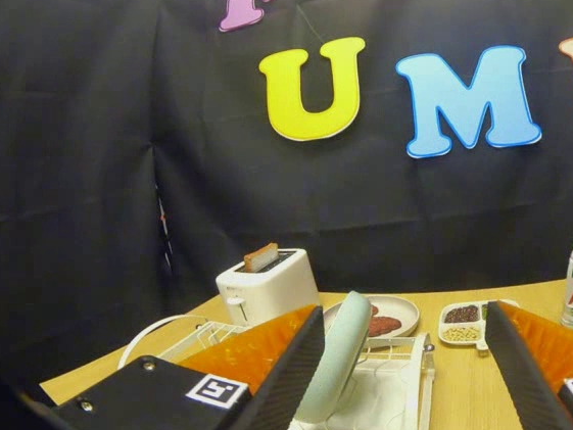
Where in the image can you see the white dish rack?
(386, 419)

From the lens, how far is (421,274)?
2.643ft

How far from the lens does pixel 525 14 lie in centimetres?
56.8

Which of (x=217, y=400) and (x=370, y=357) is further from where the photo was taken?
(x=370, y=357)

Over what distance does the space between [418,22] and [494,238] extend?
0.70 meters

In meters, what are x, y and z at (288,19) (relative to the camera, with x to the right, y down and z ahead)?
(-0.047, -0.669, 0.873)

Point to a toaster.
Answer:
[267, 285]

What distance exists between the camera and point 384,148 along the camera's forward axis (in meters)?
0.80

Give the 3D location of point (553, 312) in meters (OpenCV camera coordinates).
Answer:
(0.449, 0.225, 0.438)

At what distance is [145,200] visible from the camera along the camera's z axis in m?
1.07

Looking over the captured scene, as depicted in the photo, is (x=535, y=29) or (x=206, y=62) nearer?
(x=535, y=29)

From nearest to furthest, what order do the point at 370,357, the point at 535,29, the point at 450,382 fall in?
the point at 450,382 → the point at 370,357 → the point at 535,29

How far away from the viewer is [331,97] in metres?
0.84

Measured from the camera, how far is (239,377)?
3.79 inches

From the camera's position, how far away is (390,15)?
0.74 meters

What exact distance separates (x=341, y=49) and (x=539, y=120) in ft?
1.91

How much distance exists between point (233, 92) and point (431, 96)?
59.2 cm

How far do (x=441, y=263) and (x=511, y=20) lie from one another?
789 mm

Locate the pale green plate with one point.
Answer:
[335,359]

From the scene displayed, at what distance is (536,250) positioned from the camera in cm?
66.3
